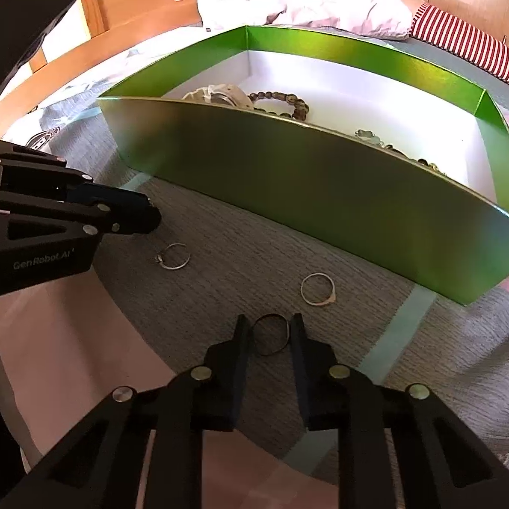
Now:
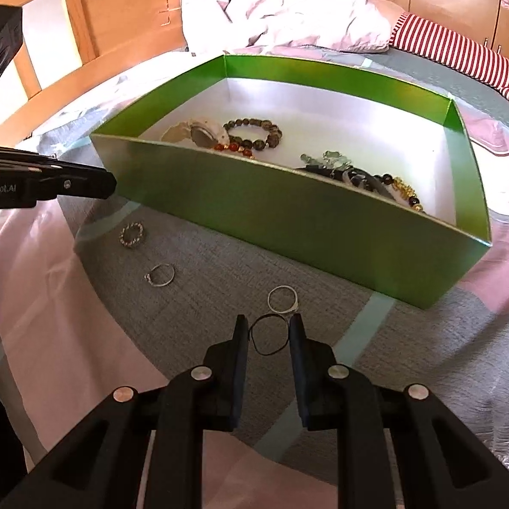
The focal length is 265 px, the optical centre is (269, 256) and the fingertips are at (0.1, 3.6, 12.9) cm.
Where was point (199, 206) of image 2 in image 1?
[221, 177]
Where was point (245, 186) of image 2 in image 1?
[273, 152]
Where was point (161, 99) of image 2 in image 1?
[177, 66]
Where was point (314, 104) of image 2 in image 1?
[341, 82]
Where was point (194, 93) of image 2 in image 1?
[213, 63]
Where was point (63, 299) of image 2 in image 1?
[58, 282]
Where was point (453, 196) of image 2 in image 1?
[492, 187]
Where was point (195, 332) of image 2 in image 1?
[216, 326]
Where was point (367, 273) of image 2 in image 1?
[406, 261]
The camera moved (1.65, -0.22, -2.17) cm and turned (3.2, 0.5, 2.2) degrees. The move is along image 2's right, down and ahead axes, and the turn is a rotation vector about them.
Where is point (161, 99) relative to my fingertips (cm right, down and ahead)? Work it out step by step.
In image 1: (177, 66)
Lens distortion: too large to triangulate
Depth ≈ 20.7 cm
Right of the camera ≈ -10.5 cm
Down from the camera ≈ -15.2 cm
Offset = (right, down, depth) − fingertips = (-10.5, -15.2, 20.7) − (0.1, 3.6, 12.9) = (-10.6, -18.8, 7.8) cm
Is that point where the fingertips would close? no
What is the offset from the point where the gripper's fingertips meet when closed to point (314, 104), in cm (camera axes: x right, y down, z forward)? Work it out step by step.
In image 1: (341, 82)
Lens distortion: too large to triangulate
Depth ≈ 26.0 cm
Right of the camera ≈ 5.1 cm
Down from the camera ≈ -17.2 cm
Offset = (right, down, depth) − fingertips = (5.1, -17.2, 26.0) − (0.1, 3.6, 12.9) = (5.0, -20.8, 13.1) cm
Is that point where the fingertips would close? no
